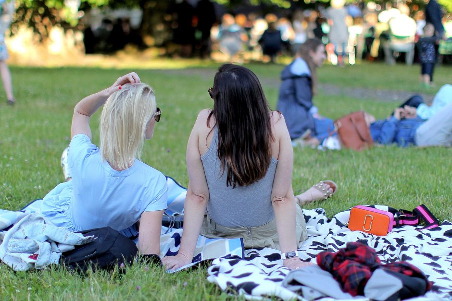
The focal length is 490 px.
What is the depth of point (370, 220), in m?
3.553
